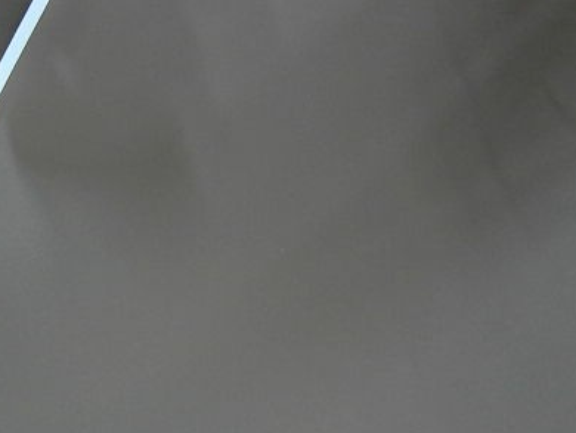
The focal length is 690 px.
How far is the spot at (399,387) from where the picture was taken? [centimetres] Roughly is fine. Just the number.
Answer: 40
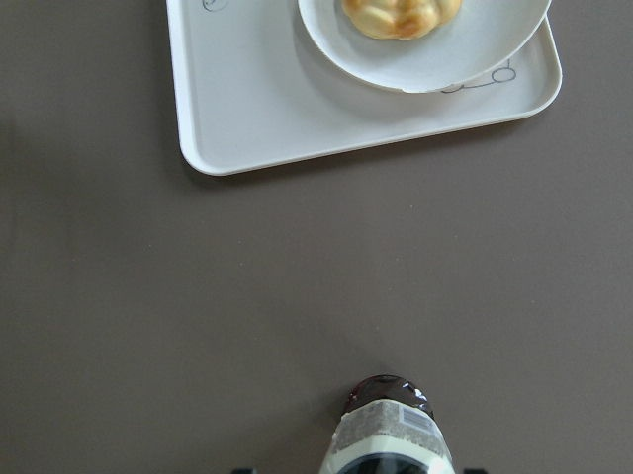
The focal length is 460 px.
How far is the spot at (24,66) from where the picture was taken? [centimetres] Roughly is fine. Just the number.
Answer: 43
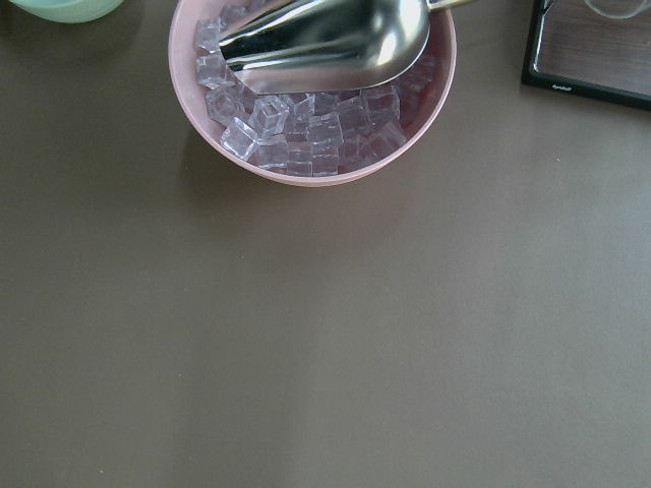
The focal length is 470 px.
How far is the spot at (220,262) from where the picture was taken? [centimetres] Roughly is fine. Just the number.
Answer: 40
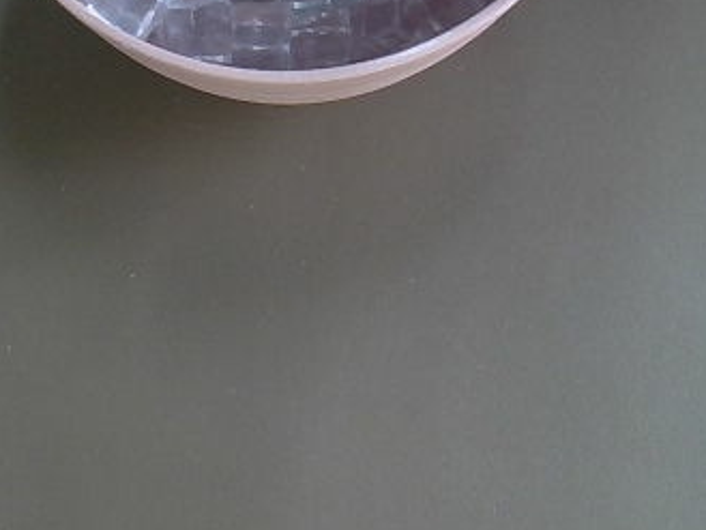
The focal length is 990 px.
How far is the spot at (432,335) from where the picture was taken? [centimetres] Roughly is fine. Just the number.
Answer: 37
